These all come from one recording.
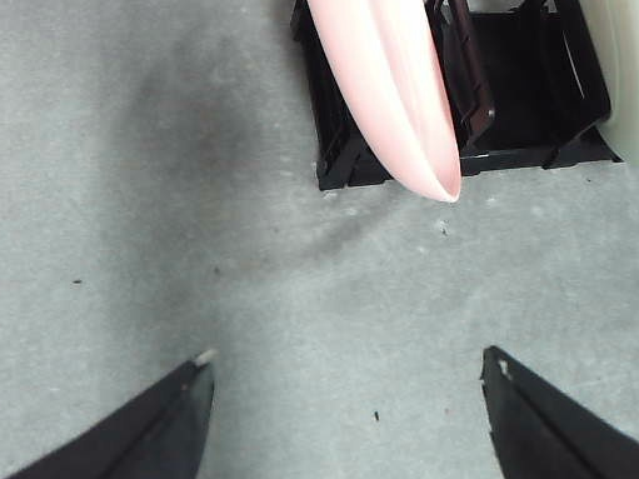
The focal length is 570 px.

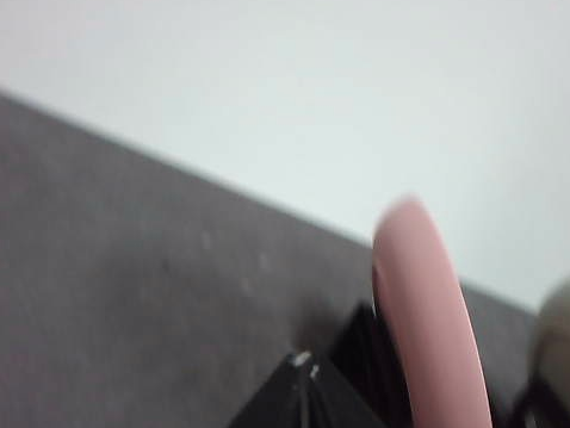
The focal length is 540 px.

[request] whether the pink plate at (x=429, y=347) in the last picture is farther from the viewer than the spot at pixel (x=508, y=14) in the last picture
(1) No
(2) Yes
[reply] (1)
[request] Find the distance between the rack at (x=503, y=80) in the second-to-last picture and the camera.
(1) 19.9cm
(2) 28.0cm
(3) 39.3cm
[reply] (3)
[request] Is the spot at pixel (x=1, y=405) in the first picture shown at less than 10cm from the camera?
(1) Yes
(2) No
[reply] (2)
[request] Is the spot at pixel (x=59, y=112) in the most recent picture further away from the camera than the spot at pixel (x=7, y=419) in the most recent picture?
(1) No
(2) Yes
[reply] (2)
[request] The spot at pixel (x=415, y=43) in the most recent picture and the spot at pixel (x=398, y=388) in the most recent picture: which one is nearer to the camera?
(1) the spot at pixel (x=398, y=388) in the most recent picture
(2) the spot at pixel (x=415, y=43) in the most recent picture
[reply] (1)
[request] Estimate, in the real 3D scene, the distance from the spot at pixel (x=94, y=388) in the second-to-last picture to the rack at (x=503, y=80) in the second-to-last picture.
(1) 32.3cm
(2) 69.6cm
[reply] (1)
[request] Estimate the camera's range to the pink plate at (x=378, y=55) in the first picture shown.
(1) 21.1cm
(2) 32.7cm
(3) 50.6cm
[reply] (1)
